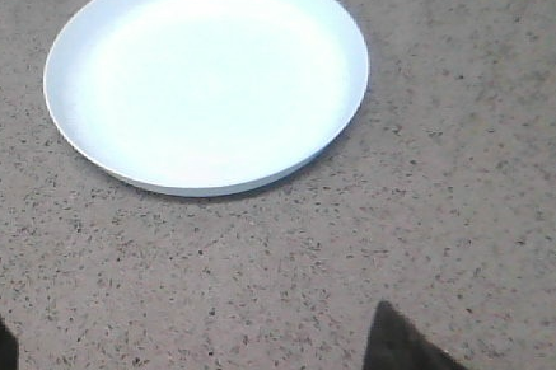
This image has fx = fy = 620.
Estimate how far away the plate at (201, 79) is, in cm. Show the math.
Physical size: about 18.1 cm
Opposite edges: (43, 80), (367, 80)
Apparent size = 367 - 43 = 324 px
Depth = focal length * physical size / apparent size = 620 * 18.1 / 324 = 34.6 cm
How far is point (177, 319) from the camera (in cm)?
28.9
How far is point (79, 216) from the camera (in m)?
0.327
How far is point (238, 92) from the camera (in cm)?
36.9
